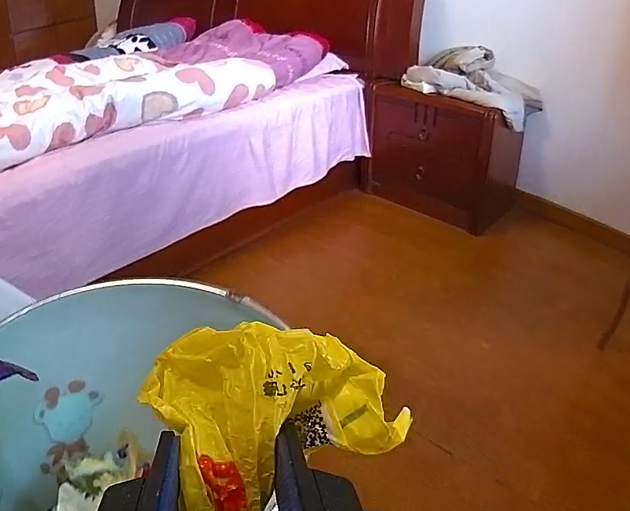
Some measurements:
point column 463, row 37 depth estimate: 1.82 meters
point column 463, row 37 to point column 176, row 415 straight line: 2.07 meters
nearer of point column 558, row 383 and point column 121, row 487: Point column 121, row 487
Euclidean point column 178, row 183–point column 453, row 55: 1.20 meters
